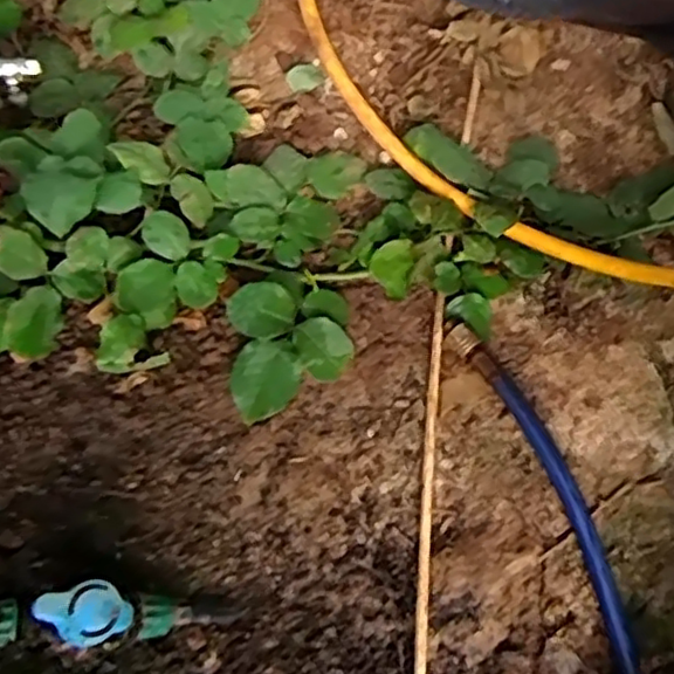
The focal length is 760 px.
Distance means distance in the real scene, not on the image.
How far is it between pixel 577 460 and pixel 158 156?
36.7cm

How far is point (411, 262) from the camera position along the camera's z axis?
0.557m

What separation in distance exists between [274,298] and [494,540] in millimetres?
218

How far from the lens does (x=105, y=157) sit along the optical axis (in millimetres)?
536

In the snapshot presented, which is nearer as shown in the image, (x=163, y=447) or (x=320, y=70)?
(x=163, y=447)

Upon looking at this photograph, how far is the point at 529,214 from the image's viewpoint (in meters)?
0.596

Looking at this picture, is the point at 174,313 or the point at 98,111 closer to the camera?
the point at 174,313

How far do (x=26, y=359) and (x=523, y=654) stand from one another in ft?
1.201

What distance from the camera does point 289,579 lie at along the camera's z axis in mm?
480

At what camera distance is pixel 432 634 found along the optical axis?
1.591 ft

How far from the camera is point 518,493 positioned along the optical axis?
1.698ft

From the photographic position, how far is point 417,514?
0.506 m

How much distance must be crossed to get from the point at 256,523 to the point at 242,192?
0.245m

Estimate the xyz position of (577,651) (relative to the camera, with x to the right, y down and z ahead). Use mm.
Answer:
(154, 201, 490)

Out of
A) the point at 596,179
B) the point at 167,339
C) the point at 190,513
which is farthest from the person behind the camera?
the point at 596,179

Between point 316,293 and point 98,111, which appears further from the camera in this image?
point 98,111

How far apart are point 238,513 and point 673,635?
0.967ft

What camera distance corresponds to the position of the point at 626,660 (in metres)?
0.477

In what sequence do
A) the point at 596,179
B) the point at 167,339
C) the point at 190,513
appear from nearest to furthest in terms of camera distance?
the point at 190,513, the point at 167,339, the point at 596,179

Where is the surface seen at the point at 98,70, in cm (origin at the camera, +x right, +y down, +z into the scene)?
(-21.2, -23.7, 67.4)

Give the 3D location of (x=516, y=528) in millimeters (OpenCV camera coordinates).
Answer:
(120, 127, 506)

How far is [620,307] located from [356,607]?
0.956ft

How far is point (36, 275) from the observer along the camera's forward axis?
1.663 feet
